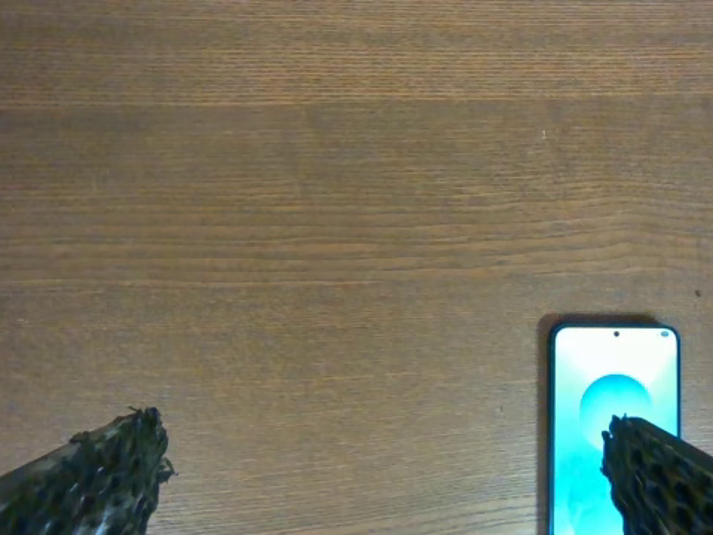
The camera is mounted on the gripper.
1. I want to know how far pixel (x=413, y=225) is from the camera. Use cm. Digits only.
28.1
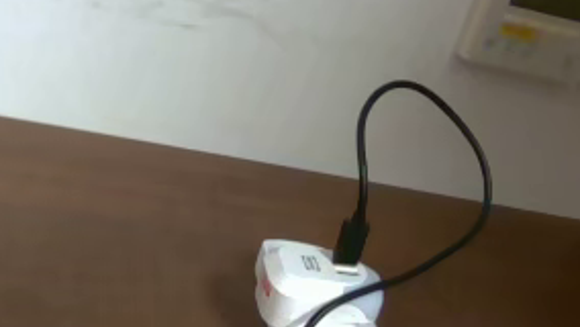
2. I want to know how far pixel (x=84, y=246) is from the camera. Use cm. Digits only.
43.5
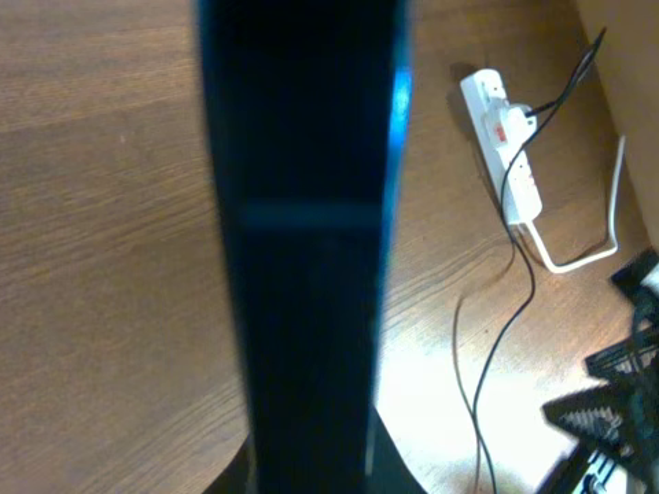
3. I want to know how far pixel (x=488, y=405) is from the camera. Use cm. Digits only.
53.7
